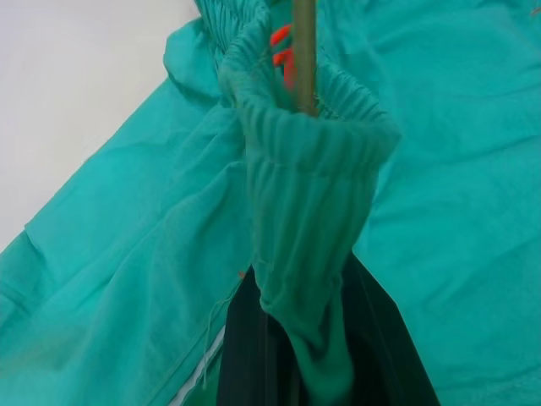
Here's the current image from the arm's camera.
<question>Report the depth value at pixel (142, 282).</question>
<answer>13.0 cm</answer>
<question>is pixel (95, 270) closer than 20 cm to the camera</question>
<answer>Yes</answer>
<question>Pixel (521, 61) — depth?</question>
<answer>14.9 cm</answer>
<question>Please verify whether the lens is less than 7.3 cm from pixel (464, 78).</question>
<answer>No</answer>
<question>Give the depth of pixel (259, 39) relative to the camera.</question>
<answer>6.8 cm</answer>
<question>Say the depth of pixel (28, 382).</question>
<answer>13.0 cm</answer>
